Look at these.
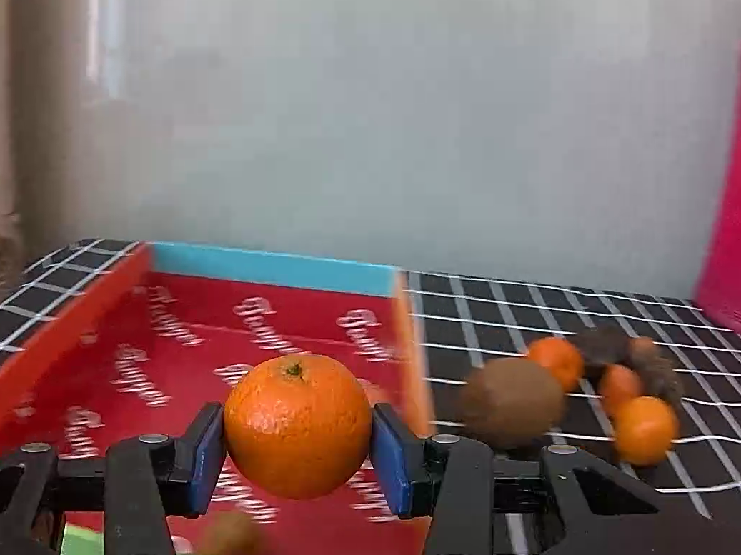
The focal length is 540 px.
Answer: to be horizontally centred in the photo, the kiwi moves left.
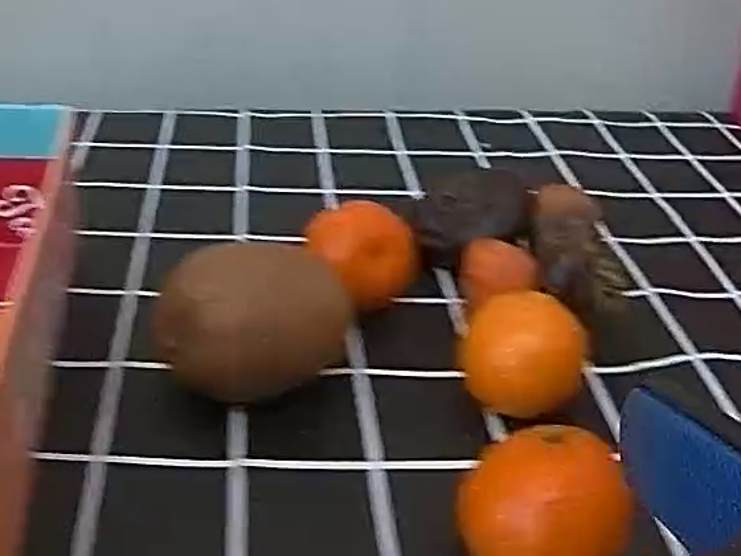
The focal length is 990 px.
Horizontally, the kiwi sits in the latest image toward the left.
